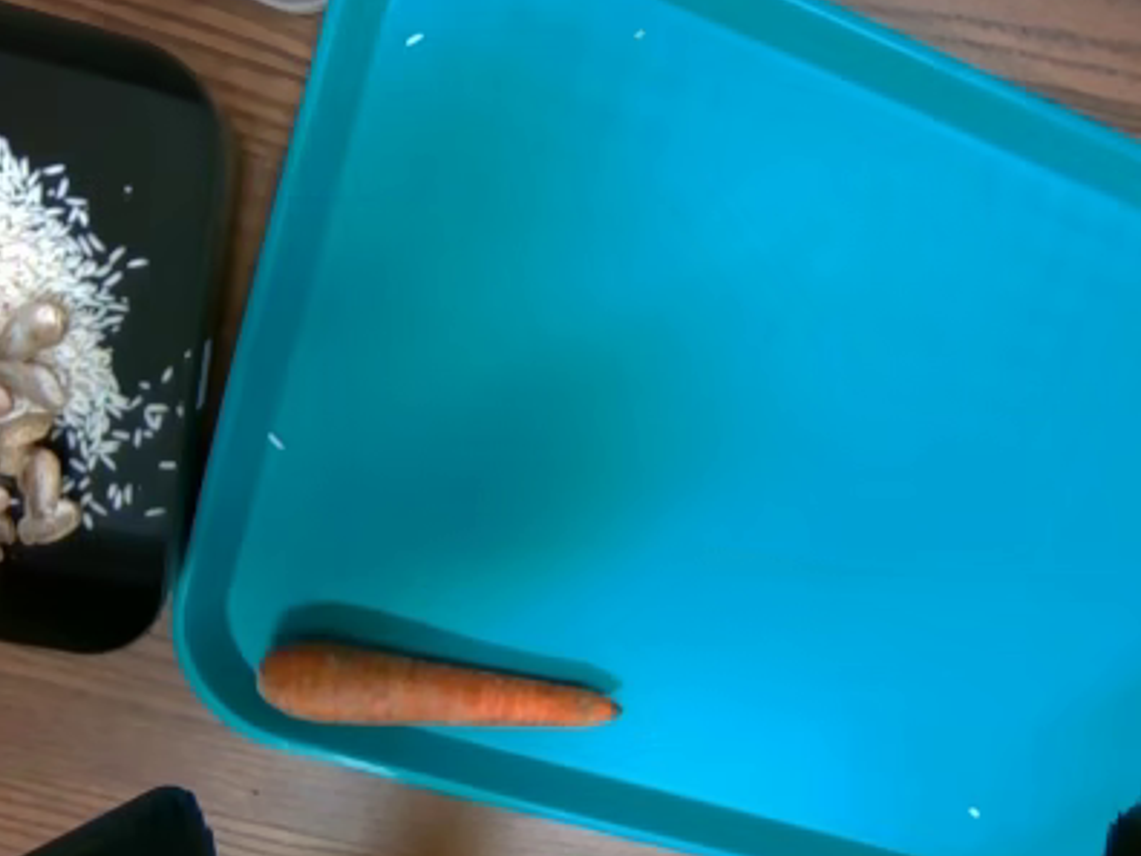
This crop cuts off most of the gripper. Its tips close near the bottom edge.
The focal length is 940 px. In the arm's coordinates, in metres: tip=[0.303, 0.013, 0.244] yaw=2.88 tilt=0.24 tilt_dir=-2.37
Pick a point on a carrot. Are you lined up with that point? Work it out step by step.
Carrot: at (327, 681)
Where the gripper would land: (571, 432)
Error right in the image ~ -0.087 m
Error up in the image ~ -0.084 m
Image right, in the arm's axes = (cos(yaw), sin(yaw)) = (cos(2.88), sin(2.88)) = (-0.966, 0.259)
Image up, in the arm's axes = (-sin(yaw), cos(yaw)) = (-0.259, -0.966)
Move = error right * image right + error up * image up = -0.087 * (-0.966, 0.259) + (-0.084) * (-0.259, -0.966) = (0.106, 0.059) m
Goal = tip + move = (0.303, 0.013) + (0.106, 0.059) = (0.409, 0.072) m
Length of the move = sqrt(0.106**2 + 0.059**2) = 0.121 m
Lined up (within 0.02 m)? 0.121 >= 0.02, so no
